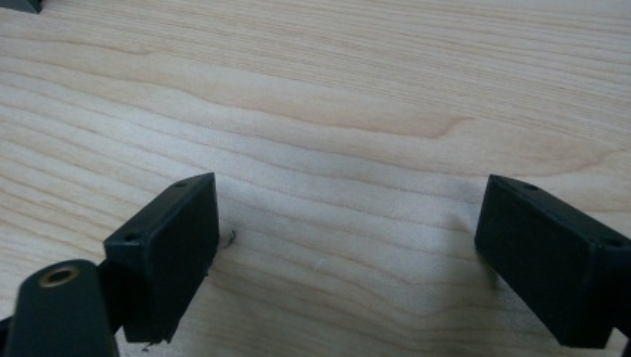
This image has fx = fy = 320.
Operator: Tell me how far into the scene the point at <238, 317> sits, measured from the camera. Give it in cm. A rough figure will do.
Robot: 9 cm
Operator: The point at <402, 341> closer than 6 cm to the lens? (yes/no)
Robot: no
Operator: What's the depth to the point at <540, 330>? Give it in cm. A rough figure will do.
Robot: 9 cm
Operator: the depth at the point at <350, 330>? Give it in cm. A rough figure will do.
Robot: 9 cm
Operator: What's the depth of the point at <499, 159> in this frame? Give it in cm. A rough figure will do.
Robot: 11 cm
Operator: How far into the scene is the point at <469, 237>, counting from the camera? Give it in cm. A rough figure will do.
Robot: 10 cm
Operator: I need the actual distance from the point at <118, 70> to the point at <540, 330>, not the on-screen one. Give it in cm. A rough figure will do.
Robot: 18 cm
